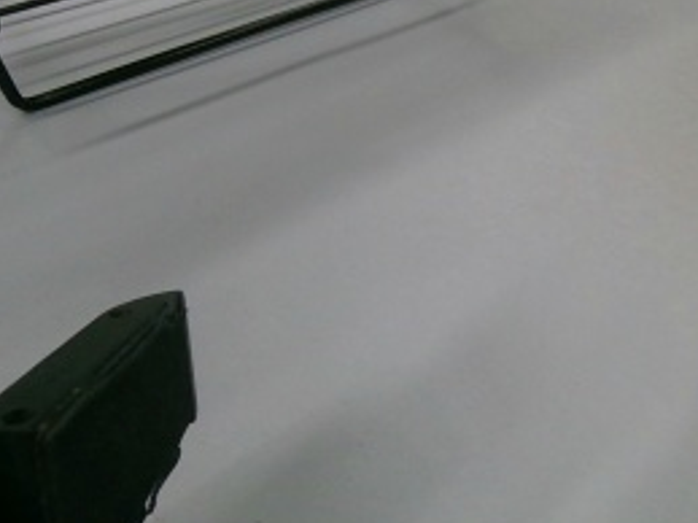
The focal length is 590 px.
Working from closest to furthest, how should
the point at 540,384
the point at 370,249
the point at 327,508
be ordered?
the point at 327,508 → the point at 540,384 → the point at 370,249

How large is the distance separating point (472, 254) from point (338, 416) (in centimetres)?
6.4

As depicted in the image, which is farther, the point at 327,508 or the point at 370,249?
the point at 370,249

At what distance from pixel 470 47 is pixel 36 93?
160 mm

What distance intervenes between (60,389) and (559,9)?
0.864 feet

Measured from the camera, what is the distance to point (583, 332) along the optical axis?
0.519ft

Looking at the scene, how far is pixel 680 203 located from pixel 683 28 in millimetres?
116

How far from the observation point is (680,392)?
0.486ft

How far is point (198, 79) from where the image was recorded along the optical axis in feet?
0.705

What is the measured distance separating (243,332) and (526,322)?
7.7cm

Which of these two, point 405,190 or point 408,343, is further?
point 405,190

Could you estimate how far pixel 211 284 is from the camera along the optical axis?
163mm

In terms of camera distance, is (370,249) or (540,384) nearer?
(540,384)

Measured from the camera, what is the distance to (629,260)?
17.5 cm

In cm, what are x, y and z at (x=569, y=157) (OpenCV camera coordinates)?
(7.8, -3.6, 20.1)

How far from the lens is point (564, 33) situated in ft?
0.813

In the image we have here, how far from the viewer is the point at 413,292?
6.46 inches

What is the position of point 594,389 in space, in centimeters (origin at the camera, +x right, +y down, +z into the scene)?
(6.4, 3.4, 14.8)

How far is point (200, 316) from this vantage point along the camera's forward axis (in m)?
0.157

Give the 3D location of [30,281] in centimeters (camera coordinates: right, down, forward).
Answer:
(-8.4, 0.6, 16.1)

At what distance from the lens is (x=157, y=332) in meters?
0.081

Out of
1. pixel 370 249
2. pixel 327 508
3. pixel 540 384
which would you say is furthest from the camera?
pixel 370 249

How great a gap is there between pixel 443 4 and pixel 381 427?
194mm
